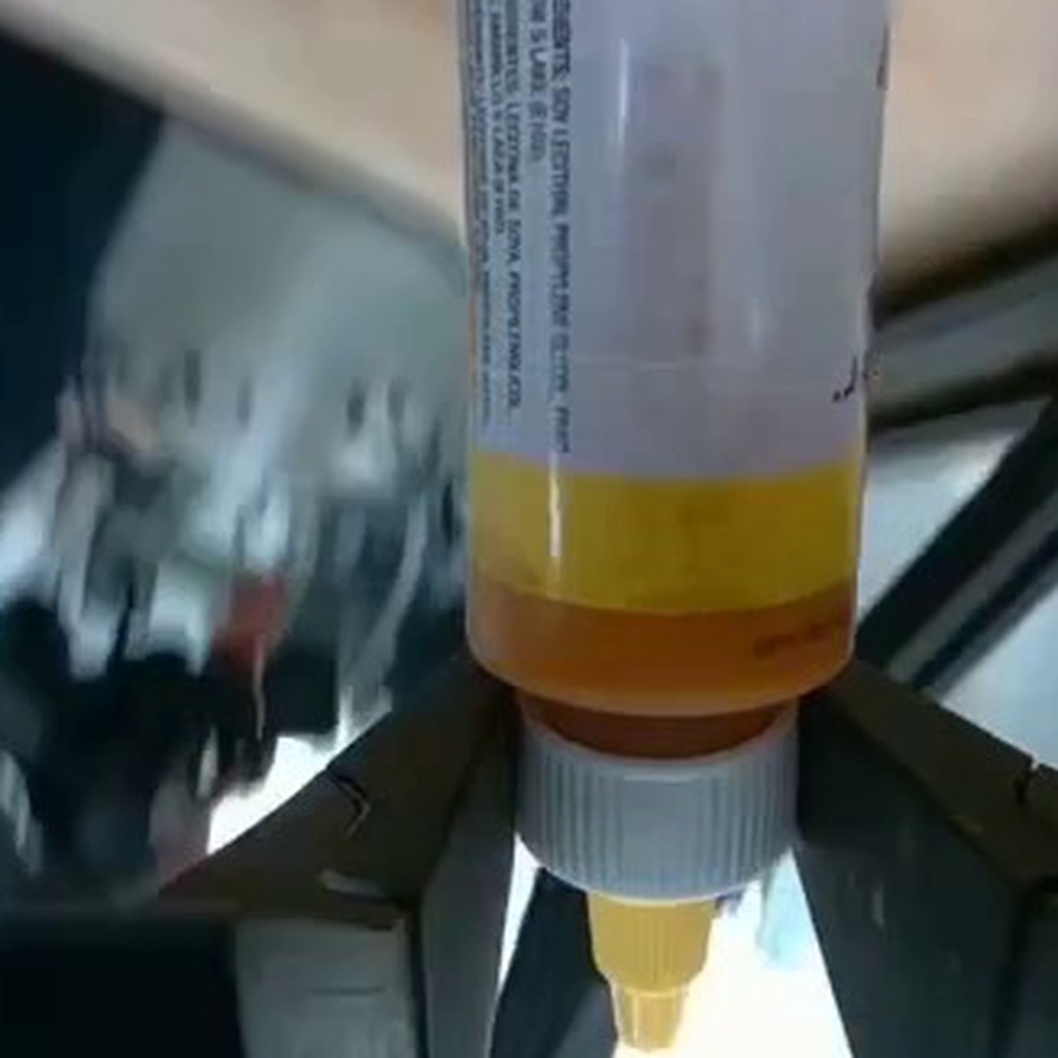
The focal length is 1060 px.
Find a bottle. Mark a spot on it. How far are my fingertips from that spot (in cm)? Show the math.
Where the fingertips would meet: at (670, 692), depth ≈ 10.9 cm
Bottle: at (671, 53), depth ≈ 8.0 cm
Forward = object depth − fingertip depth = 8.0 − 10.9 = -2.9 cm
Right of the fingertips ≈ -0.3 cm
Down from the fingertips ≈ -5.3 cm
Straight-line distance = √(forward² + right² + down²) = √((-2.9)² + (-0.3)² + (-5.3)²) = 6.0 cm
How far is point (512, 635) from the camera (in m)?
0.09
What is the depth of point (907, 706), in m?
0.09
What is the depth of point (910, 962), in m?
0.08
